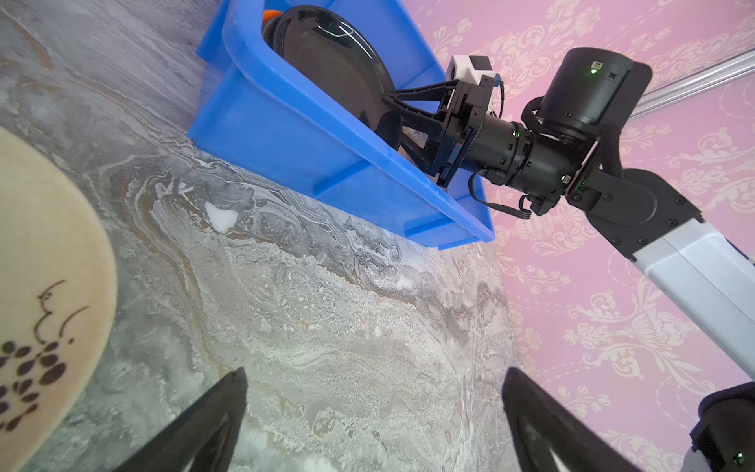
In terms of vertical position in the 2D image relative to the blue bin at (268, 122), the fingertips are further down.
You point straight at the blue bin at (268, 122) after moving 6 centimeters to the left and 7 centimeters up.
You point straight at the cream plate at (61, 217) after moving 14 centimeters to the left and 4 centimeters up.
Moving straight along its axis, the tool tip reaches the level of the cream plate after 4 centimeters.
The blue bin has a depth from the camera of 16 centimeters.
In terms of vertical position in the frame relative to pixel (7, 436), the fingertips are further up.
